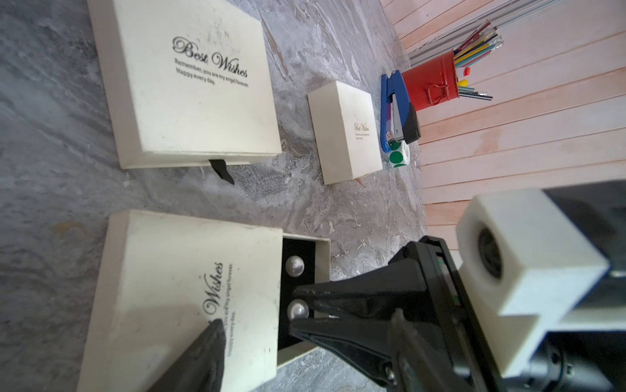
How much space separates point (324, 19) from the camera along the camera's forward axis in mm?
274

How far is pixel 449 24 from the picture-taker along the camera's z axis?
612 mm

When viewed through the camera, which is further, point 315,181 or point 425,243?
point 315,181

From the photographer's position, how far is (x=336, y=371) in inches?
8.86

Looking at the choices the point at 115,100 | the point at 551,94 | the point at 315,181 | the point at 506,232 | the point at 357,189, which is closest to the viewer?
the point at 506,232

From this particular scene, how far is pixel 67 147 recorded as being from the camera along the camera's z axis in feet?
0.30

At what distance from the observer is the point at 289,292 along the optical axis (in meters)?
0.15

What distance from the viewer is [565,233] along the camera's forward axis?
0.213 ft

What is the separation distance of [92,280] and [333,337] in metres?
0.12

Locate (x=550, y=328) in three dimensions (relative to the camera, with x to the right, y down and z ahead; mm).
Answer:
(83, 41, 75)

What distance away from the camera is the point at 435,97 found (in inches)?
18.36

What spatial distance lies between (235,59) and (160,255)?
101 millimetres

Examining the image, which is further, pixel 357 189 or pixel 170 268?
pixel 357 189

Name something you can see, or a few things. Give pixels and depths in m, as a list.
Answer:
- red cup [430, 81]: 0.457 m
- sticker roll [397, 157]: 0.413 m
- stapler [399, 112]: 0.392 m

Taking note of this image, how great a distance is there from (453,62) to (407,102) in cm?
15.1

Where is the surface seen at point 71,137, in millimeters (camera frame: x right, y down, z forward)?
(-101, -25, 94)

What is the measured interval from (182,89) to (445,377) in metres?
0.14

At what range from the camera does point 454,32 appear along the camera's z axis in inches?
24.72
